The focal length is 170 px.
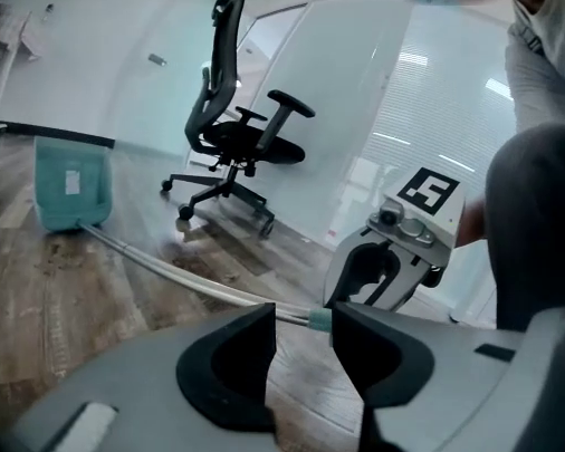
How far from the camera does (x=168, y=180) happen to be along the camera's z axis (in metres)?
0.875

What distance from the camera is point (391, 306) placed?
0.407 ft

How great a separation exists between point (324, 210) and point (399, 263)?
92.9 centimetres

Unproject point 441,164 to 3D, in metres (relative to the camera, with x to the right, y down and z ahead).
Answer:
(0.869, -0.342, 0.661)

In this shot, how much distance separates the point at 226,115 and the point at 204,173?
104.9 cm

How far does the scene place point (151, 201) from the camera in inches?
27.19

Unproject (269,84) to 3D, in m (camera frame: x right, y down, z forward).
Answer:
(-0.151, -1.298, 1.279)

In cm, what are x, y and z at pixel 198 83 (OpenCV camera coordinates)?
(-107.5, -171.4, 159.5)

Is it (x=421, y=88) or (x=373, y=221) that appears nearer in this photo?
(x=373, y=221)

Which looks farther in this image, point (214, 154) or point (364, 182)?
point (364, 182)

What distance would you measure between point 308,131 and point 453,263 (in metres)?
1.265

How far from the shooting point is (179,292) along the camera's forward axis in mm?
333

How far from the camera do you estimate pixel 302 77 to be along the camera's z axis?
110.1 cm

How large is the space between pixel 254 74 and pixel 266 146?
2126 mm

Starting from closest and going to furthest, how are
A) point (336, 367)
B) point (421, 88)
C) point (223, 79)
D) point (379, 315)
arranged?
1. point (379, 315)
2. point (336, 367)
3. point (223, 79)
4. point (421, 88)

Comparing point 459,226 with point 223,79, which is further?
point 223,79

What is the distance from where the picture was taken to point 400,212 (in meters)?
0.154

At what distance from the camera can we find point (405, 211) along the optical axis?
0.154 meters

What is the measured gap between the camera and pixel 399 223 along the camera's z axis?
0.160m

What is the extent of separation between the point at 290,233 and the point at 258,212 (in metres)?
0.322

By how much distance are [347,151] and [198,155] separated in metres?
2.170

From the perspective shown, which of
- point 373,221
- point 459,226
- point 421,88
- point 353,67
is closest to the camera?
point 459,226

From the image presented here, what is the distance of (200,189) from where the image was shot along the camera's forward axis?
3.902 ft
